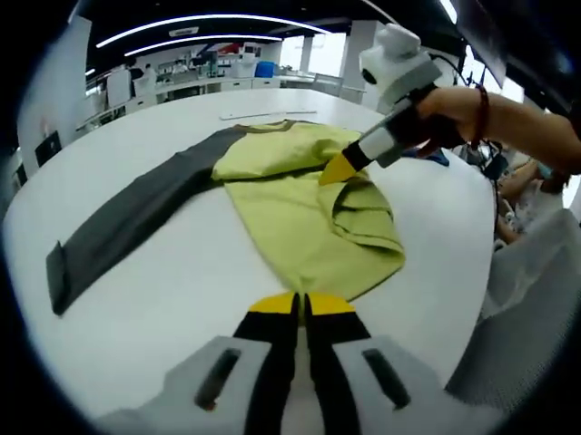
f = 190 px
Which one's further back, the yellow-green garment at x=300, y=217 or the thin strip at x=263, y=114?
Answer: The thin strip
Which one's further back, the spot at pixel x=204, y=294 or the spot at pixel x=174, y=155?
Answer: The spot at pixel x=174, y=155
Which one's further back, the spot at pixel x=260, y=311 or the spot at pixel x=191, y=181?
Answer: The spot at pixel x=191, y=181
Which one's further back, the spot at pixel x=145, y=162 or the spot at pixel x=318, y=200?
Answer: The spot at pixel x=145, y=162
